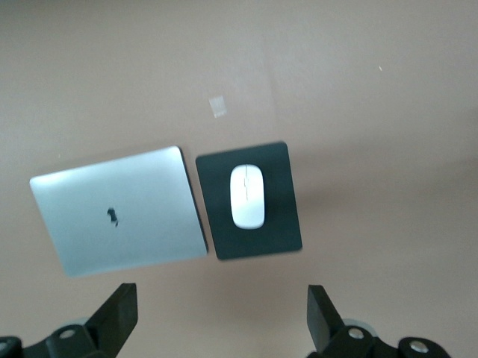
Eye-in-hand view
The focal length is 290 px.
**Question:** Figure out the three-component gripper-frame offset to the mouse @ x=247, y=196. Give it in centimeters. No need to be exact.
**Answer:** right by 2 cm, then up by 1 cm, then forward by 34 cm

